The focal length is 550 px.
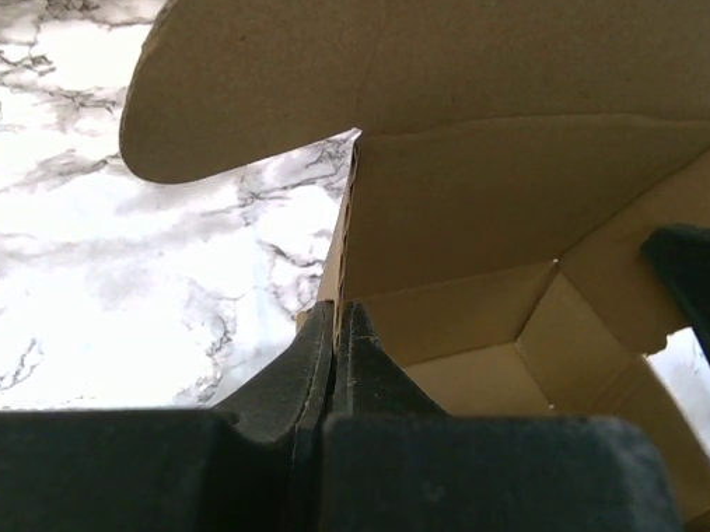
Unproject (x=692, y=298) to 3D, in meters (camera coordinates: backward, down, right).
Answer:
(-0.155, 0.009, 0.097)

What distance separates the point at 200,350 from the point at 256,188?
0.081m

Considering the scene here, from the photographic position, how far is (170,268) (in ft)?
0.820

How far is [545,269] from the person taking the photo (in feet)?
0.655

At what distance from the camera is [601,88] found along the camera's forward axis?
0.111 metres

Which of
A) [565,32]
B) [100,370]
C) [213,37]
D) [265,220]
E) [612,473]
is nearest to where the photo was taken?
[612,473]

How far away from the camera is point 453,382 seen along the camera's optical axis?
0.777ft

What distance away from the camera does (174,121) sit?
0.274 ft

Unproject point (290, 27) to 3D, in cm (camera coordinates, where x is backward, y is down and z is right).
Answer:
(-7.6, -3.4, -0.9)

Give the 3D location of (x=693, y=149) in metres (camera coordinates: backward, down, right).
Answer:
(-0.141, -0.031, 0.089)

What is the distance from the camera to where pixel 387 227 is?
144mm

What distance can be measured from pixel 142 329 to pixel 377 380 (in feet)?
0.579

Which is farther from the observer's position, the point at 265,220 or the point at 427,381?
the point at 265,220

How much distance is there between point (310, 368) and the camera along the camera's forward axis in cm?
9.9

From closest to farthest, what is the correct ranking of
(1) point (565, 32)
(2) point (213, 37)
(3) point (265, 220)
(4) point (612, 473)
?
(4) point (612, 473), (2) point (213, 37), (1) point (565, 32), (3) point (265, 220)

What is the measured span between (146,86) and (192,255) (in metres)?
0.183

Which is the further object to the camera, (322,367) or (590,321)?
(590,321)

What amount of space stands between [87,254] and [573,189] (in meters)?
0.204

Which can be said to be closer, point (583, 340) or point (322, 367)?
point (322, 367)

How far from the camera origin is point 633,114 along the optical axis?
0.400 feet

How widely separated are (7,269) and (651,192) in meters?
0.252

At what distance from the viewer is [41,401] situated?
22.7 centimetres

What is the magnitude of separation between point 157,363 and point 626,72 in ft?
0.681
